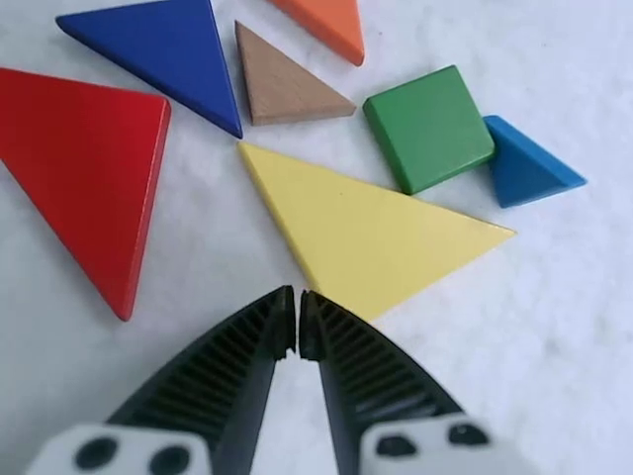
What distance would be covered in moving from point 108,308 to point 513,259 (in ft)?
0.459

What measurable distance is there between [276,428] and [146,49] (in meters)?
0.125

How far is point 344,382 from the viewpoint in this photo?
9.2 cm

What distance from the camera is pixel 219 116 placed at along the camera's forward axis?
0.143m

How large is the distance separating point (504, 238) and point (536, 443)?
0.075 metres

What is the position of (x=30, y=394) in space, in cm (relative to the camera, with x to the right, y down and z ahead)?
(-8.5, 4.5, 12.9)

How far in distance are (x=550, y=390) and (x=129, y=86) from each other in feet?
0.589

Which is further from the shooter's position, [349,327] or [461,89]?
[461,89]

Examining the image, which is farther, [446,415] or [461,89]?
[461,89]

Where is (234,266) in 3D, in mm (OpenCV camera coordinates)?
(-29, 9, 141)

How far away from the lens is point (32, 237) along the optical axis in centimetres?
13.4

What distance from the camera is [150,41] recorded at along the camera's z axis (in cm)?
14.0

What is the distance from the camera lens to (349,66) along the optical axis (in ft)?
0.509

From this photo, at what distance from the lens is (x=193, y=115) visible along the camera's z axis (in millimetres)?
146

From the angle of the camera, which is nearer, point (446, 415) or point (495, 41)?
point (446, 415)

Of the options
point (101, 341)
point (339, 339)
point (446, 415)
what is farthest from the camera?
point (101, 341)

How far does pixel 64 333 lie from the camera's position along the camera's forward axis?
0.434 feet

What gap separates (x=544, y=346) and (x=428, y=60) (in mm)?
112

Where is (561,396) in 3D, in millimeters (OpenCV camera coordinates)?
(86, 58, 163)

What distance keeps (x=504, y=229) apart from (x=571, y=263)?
0.034 meters

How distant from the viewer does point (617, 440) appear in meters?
0.165

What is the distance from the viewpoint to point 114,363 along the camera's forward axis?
133 millimetres

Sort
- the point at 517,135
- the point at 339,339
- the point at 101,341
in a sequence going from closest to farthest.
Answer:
the point at 339,339, the point at 101,341, the point at 517,135
